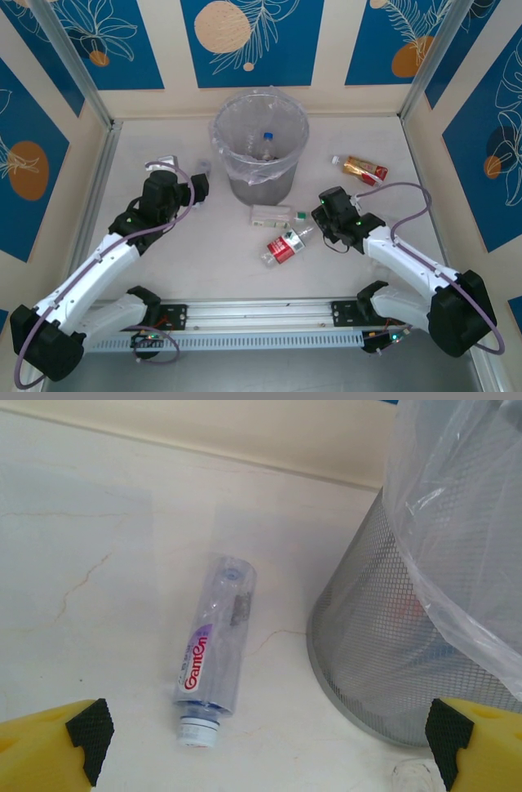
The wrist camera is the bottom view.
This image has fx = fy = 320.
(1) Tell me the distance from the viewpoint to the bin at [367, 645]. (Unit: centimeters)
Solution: about 28.2 centimeters
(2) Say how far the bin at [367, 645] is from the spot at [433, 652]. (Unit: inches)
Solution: about 2.4 inches
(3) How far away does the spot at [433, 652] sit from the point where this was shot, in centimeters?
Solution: about 23.1 centimeters
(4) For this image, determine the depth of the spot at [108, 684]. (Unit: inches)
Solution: about 11.5 inches
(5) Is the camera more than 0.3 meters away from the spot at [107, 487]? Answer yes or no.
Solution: yes
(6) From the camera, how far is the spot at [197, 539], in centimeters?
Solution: about 40.8 centimeters
